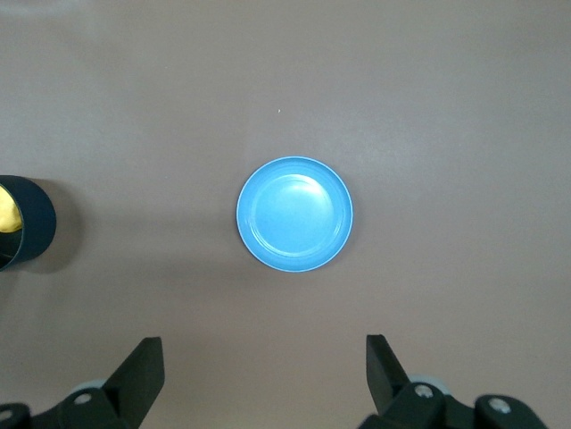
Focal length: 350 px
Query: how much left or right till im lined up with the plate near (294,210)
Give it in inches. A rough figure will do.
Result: right by 1
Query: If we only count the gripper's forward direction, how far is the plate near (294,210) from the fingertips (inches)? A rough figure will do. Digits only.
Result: 17
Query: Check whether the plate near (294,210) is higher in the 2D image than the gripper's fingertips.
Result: yes
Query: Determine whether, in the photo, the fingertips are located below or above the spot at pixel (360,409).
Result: above
